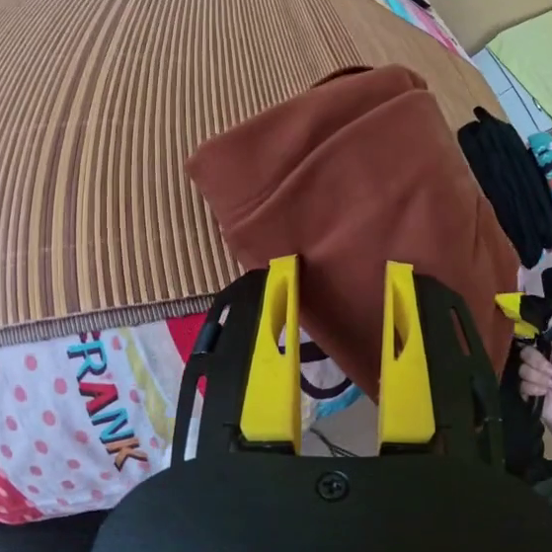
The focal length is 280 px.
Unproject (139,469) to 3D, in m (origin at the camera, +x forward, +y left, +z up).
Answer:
(0.154, 0.100, -0.127)

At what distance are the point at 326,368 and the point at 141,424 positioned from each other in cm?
14.6

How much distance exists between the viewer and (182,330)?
0.592 ft

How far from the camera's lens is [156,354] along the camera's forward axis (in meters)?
0.17

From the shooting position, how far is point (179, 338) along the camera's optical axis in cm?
17.8

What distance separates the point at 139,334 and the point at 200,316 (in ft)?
0.14

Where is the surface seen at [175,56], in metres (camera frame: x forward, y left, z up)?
(0.234, 0.121, 0.225)

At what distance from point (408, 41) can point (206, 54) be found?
716 mm

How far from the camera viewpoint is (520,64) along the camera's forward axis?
44.82 inches

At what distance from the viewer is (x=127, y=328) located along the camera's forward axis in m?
0.17

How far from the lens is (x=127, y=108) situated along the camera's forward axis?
20.2cm

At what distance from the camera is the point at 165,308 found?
0.18m

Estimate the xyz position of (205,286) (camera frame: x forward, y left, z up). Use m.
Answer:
(0.195, 0.049, -0.008)

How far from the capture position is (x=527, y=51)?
3.462ft

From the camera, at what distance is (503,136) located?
507mm
